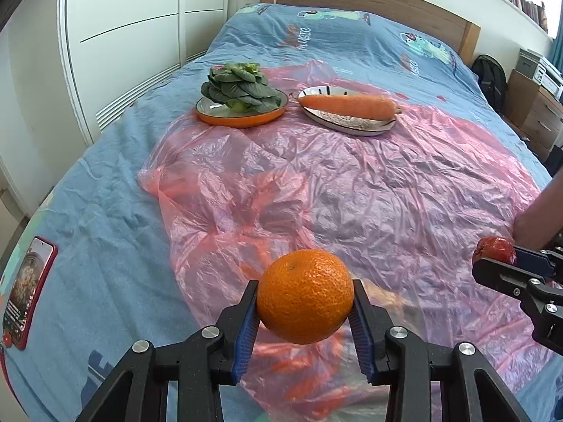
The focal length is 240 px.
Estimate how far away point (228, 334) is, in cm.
7.4
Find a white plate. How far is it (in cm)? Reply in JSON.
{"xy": [356, 127], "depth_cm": 37.8}
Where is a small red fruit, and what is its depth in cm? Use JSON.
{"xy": [493, 247], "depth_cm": 12.5}
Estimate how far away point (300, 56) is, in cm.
73.7
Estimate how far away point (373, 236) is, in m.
0.244
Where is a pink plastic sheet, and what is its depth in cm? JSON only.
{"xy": [404, 203], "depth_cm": 27.9}
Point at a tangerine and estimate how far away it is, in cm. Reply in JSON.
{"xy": [304, 298], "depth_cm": 9.0}
